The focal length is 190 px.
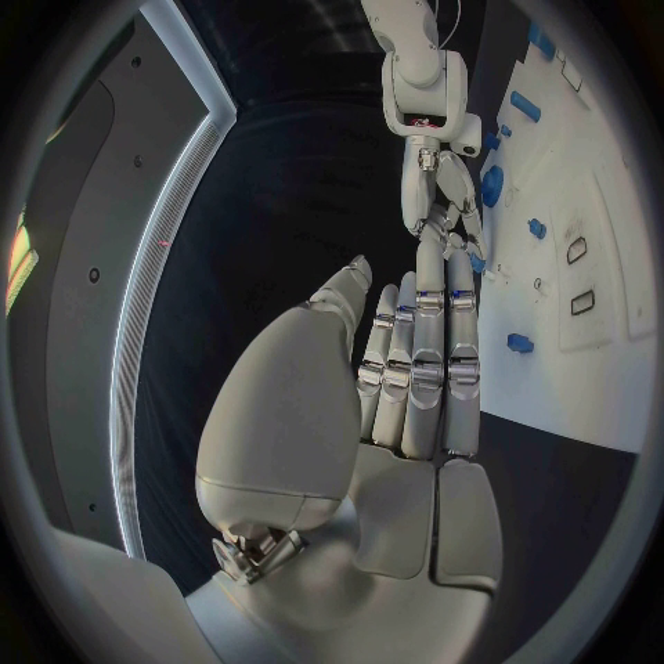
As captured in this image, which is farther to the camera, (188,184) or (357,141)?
(188,184)

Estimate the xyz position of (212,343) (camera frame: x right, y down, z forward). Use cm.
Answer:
(-51.0, 3.4, 68.5)

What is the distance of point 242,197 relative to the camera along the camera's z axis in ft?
2.596

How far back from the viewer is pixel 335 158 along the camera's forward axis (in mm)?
694

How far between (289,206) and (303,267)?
0.255 meters

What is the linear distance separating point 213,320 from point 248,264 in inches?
9.47

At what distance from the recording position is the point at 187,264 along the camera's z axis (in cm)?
82.2

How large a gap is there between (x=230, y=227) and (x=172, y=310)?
0.495 metres

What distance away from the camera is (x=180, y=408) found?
27.06 inches

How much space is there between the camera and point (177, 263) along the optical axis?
0.859m

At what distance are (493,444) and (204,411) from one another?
0.899 m

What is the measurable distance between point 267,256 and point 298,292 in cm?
19.3

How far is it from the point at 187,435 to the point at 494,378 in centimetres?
105.1

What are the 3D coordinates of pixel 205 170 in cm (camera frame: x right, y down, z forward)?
(-97.8, -98.2, 101.1)

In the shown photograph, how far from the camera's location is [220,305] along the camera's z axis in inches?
27.62

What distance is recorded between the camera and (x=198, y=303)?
741 millimetres

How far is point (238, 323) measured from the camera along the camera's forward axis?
665mm

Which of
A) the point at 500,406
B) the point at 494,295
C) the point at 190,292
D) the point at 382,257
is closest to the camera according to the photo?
the point at 500,406

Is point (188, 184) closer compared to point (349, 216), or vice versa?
point (349, 216)

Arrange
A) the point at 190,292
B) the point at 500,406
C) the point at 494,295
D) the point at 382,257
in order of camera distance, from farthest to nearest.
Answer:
the point at 190,292 > the point at 382,257 > the point at 494,295 > the point at 500,406

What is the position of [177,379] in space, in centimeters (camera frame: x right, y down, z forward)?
(-76.3, 17.9, 71.2)

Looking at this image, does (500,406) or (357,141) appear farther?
(357,141)

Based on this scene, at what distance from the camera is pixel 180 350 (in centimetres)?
73.2
